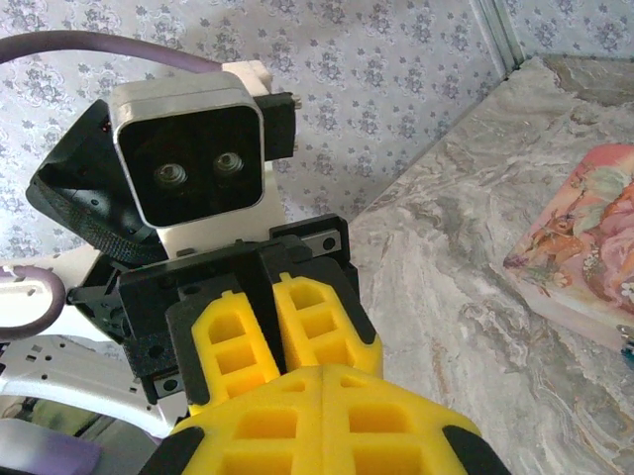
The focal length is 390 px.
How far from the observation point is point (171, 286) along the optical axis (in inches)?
5.53

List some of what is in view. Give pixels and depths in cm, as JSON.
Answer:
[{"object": "pink flowery box", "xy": [584, 237], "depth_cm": 35.6}]

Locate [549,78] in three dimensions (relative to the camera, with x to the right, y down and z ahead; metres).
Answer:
(0.389, -0.269, 0.645)

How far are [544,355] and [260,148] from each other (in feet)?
1.306

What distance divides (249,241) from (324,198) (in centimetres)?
61.6

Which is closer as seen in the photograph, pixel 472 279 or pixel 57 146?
pixel 57 146

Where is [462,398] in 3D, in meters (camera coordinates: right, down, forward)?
(0.157, 0.176, 0.421)

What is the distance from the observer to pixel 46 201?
0.638 ft

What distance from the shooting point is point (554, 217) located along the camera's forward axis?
387 mm

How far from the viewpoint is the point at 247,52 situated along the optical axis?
614 millimetres

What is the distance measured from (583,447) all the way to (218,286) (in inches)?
14.65

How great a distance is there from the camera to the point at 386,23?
0.667 metres

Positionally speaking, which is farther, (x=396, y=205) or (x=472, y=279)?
(x=396, y=205)

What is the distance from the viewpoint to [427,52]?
2.347ft

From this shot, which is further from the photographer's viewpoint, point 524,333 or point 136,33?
point 136,33

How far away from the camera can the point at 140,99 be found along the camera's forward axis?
112 mm

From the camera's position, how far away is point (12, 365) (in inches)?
14.26

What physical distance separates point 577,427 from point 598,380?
1.93 inches
